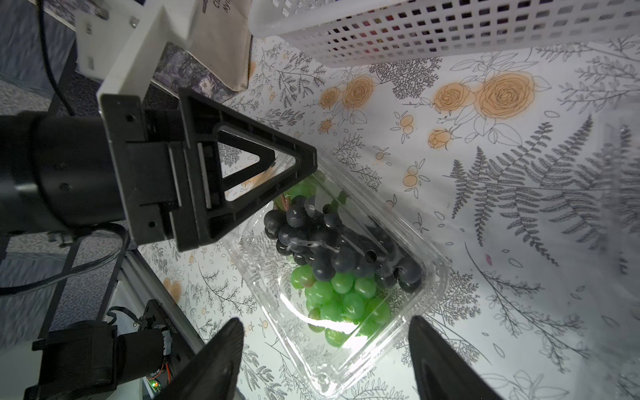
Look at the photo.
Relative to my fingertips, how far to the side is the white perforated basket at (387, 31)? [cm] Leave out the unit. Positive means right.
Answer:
+5.6
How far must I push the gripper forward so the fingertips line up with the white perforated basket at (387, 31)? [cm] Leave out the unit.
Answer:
17.8
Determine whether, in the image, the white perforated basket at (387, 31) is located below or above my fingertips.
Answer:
above
